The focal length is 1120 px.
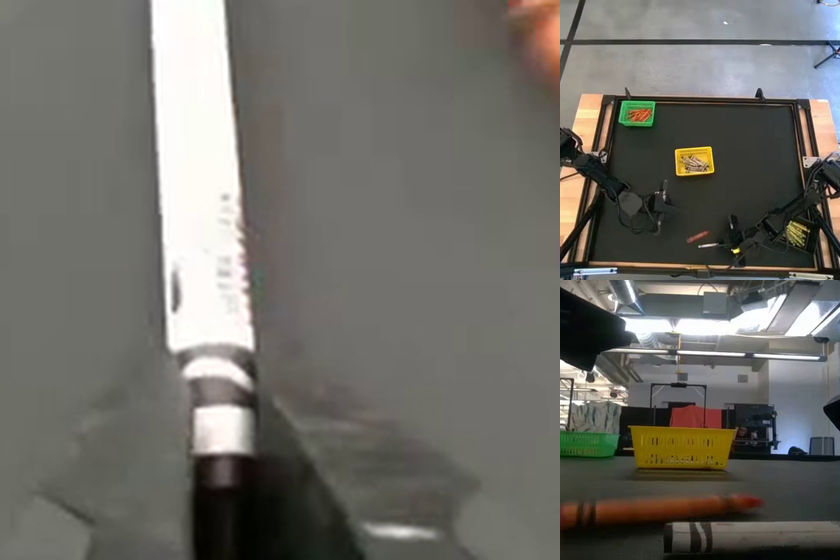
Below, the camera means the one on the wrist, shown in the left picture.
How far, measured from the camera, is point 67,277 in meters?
0.124

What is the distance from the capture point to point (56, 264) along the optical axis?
125mm

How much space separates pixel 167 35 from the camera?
0.129 meters

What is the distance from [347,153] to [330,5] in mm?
22

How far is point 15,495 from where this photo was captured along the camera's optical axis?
0.370 feet

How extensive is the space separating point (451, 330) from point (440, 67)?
0.111ft

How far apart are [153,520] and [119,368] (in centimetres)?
4.5

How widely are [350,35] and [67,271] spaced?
0.148ft

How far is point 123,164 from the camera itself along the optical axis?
0.130m

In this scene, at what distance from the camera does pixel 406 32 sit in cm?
13.9

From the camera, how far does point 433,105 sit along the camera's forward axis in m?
0.134

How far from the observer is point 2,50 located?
0.453 ft

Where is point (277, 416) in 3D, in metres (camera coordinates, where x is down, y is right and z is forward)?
(0.011, 0.000, 0.097)

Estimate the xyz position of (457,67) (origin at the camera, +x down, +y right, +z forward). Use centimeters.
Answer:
(-2.5, 2.1, 13.7)

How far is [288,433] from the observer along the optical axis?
0.094 metres

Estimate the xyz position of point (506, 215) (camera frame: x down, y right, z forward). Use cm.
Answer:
(-0.7, 2.4, 12.8)

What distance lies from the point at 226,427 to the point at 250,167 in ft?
0.118

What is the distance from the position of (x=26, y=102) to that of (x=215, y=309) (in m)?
0.042
